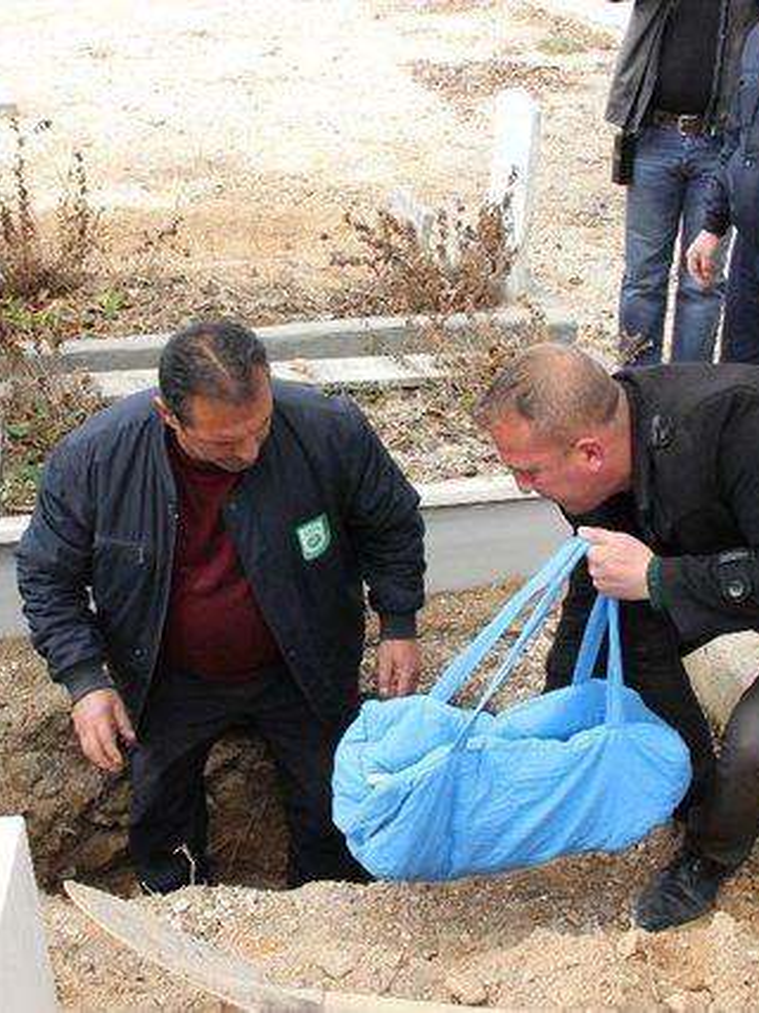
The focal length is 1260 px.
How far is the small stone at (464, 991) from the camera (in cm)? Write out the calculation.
Edge pixels: (444, 985), (489, 997)
Physical size ≈ 9.4 cm
Apparent size = √((489 − 444)² + (997 − 985)²) = 47 px
Depth = focal length × physical size / apparent size = 1260 × 9.4 / 47 = 252.0 cm
